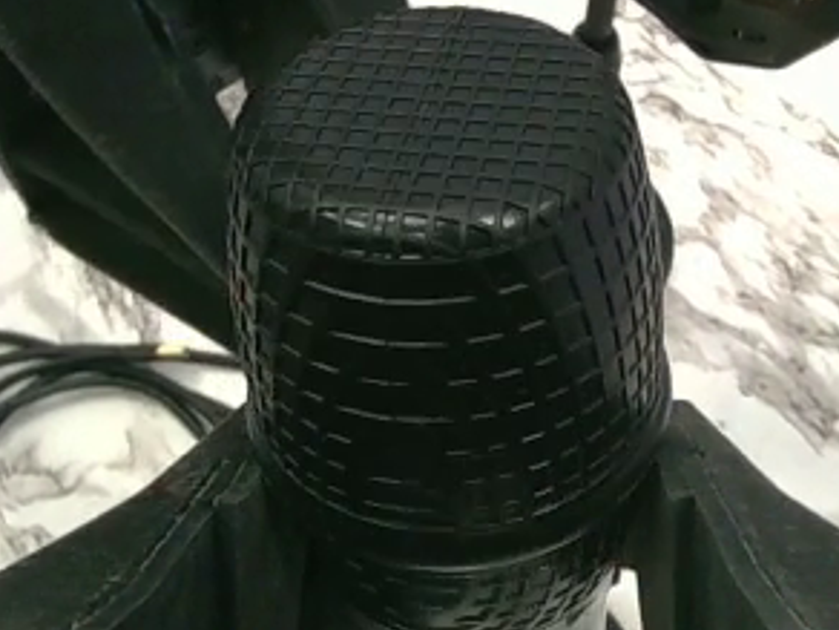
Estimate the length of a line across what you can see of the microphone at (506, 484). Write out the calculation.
Actual span ≈ 3.7 cm
Endpoints: (268, 484), (639, 484)
Span in pixels = 639 − 268 = 371 px
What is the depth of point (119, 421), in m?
0.514
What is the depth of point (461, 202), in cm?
8.8
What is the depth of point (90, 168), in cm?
17.0
